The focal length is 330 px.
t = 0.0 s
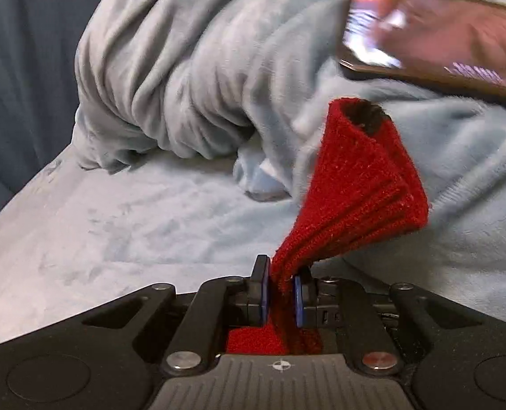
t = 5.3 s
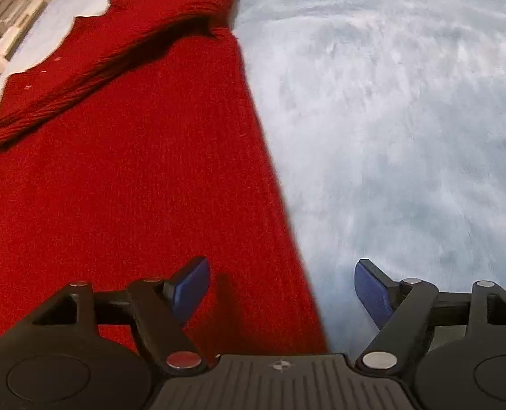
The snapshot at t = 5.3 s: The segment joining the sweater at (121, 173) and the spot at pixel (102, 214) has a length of 35 mm.
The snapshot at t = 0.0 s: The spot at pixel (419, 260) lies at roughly 150 mm from the camera.
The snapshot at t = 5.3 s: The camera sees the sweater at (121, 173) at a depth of 232 mm.
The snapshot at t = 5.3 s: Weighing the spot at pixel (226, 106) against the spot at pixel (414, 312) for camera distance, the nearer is the spot at pixel (414, 312).
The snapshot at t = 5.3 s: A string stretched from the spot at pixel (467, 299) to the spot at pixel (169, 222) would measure 159 mm.
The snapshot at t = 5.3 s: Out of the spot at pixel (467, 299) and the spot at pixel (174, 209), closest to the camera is the spot at pixel (467, 299).
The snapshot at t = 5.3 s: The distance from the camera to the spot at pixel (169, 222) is 192 mm.
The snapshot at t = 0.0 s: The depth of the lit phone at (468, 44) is 130 mm.
